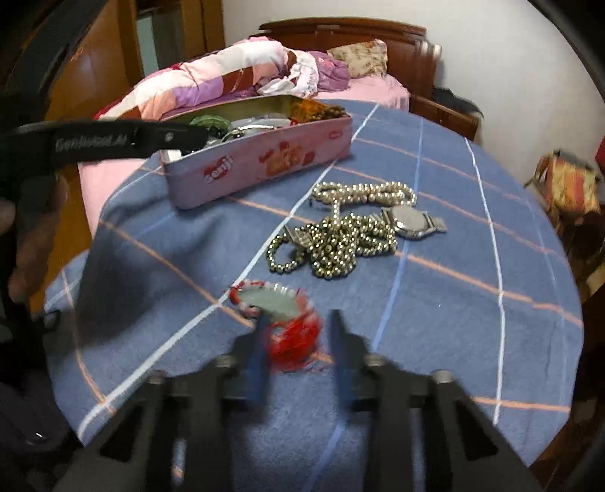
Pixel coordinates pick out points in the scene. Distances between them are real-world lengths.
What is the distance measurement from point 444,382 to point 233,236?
0.16 meters

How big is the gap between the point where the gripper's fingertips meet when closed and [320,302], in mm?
19

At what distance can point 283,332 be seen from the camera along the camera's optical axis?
10.8cm

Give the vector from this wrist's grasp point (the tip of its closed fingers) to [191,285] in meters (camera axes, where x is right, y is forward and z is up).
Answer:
(-0.065, 0.005, 0.020)

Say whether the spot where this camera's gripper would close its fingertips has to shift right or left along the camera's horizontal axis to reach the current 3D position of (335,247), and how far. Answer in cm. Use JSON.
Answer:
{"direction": "right", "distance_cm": 2.5}

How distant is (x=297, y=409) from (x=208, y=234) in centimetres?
13.4

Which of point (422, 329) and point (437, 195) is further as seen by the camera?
point (437, 195)

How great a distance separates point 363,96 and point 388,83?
488mm

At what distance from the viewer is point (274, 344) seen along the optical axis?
0.10 m

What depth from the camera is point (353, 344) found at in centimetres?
9.1

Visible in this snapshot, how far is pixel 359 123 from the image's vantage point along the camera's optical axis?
30.2cm

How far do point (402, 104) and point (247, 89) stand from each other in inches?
39.47

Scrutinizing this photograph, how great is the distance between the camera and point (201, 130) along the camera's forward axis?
5.07 inches

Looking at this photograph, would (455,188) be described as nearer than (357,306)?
No

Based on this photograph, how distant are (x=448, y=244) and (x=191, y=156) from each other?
0.702ft

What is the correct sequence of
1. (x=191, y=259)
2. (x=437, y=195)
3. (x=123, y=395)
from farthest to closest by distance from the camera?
1. (x=437, y=195)
2. (x=191, y=259)
3. (x=123, y=395)

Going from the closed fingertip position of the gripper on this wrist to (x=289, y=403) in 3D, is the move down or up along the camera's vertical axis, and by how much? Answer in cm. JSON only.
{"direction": "down", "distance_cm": 3.2}

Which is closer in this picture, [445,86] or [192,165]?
[192,165]

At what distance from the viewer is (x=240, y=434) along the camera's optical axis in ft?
0.27

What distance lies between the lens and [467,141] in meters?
0.29

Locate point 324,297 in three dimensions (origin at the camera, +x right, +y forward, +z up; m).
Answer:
(0.018, 0.136, -0.023)

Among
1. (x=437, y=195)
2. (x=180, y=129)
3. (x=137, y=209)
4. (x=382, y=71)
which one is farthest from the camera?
(x=382, y=71)

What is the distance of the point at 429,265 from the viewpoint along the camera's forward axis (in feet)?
0.48

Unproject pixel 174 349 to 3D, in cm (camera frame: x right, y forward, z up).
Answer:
(-6.5, 10.6, -4.9)

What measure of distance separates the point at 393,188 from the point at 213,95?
0.99 meters

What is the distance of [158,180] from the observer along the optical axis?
210 millimetres

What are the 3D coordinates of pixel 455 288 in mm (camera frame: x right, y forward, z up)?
(113, 134, -21)
